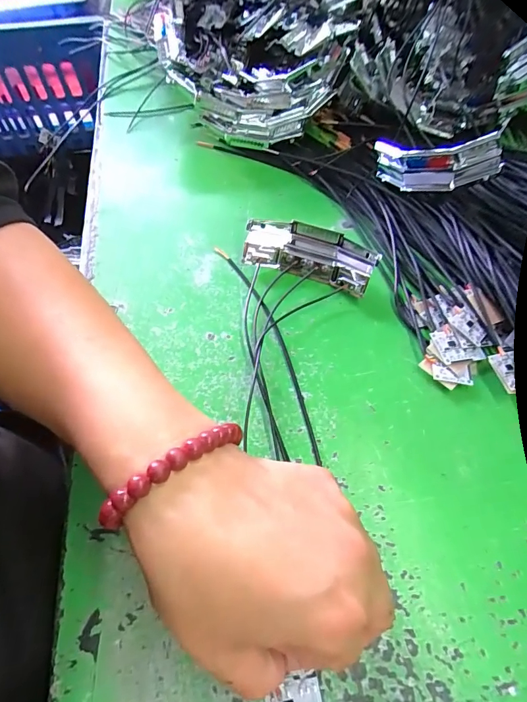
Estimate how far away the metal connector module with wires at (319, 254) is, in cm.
31.4
